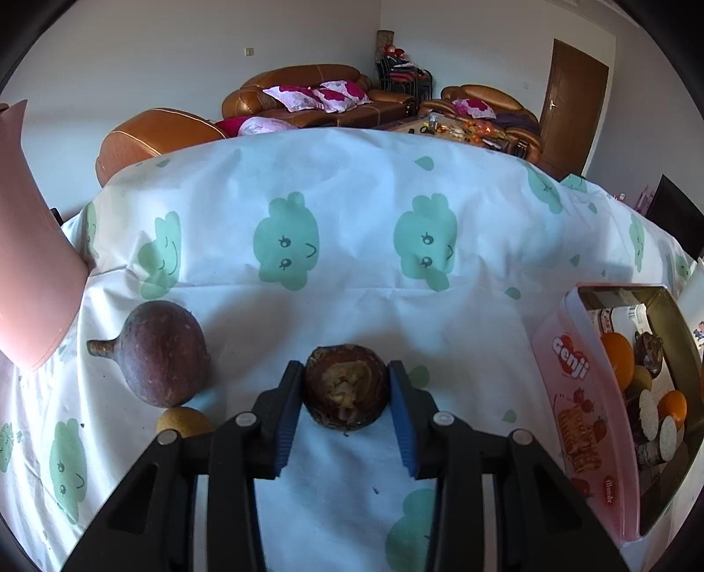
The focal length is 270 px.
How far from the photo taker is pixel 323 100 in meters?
1.860

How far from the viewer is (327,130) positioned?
16.9 cm

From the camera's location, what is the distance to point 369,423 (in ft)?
0.342

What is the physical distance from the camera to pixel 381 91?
2.591 meters

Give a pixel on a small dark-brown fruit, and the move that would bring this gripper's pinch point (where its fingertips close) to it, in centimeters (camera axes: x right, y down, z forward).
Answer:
(346, 386), offset (0.1, -0.2, -3.1)

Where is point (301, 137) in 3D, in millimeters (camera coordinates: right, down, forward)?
(-31, -118, 167)

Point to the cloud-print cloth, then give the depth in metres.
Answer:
(352, 238), 0.171 metres

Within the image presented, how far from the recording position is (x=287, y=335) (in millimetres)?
140

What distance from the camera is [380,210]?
0.165 meters

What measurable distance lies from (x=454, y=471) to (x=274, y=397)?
65mm

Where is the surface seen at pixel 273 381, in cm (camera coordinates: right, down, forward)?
(-3.4, 3.9, 12.3)

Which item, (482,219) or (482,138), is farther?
(482,138)

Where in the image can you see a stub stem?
(102, 348)

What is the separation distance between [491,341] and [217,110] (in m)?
2.625

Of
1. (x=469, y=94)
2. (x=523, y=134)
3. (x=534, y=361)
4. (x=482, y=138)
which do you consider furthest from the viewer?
(x=469, y=94)

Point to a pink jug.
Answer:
(31,264)

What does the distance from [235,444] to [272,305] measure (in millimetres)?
95

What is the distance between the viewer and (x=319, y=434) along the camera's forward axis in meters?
0.108

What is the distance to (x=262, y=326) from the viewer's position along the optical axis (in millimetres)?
143

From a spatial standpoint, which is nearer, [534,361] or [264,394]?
[264,394]

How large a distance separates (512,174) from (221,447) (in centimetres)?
23.7

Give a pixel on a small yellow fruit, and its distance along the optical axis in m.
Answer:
[178,420], 0.088 m
